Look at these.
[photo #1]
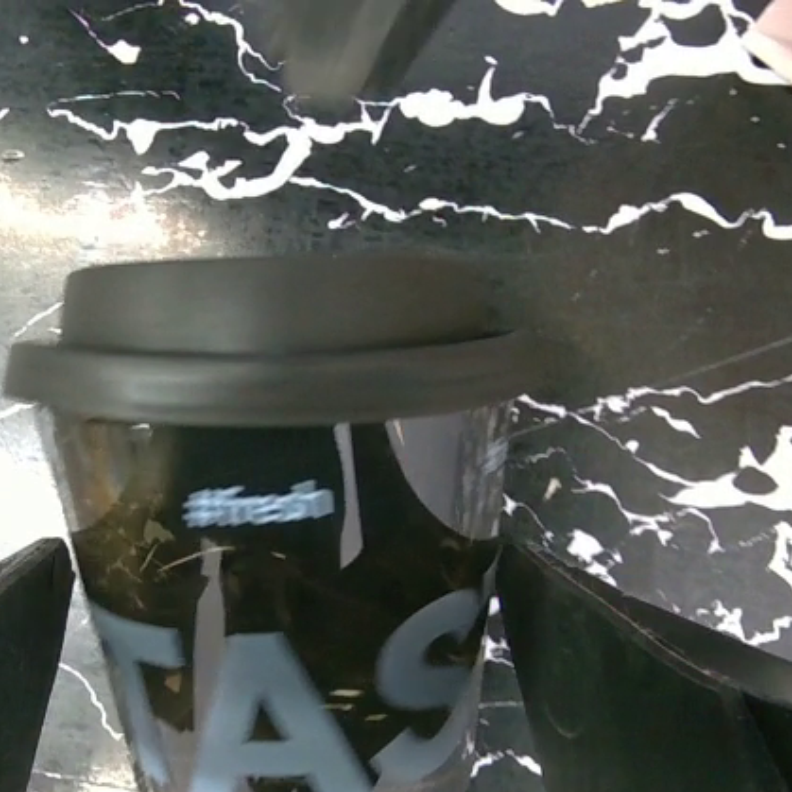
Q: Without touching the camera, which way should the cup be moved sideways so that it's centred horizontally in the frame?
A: right
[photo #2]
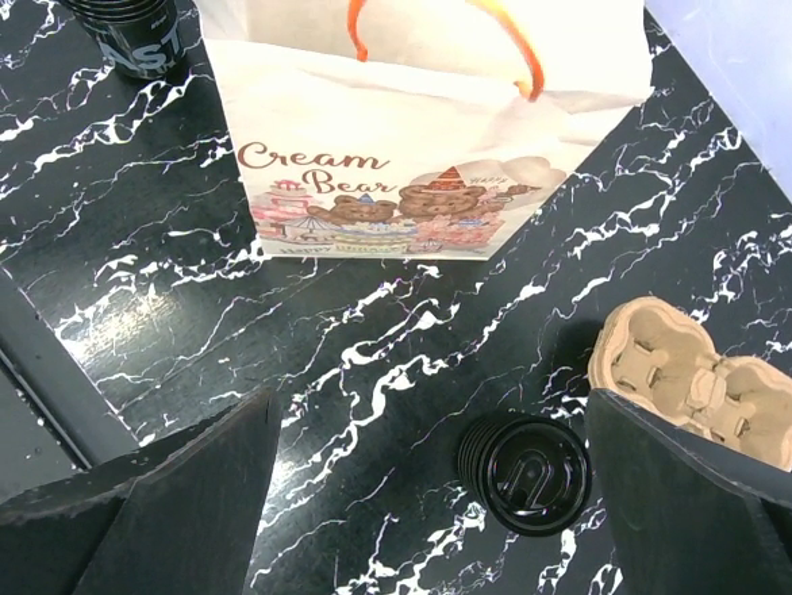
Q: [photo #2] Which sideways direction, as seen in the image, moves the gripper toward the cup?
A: left
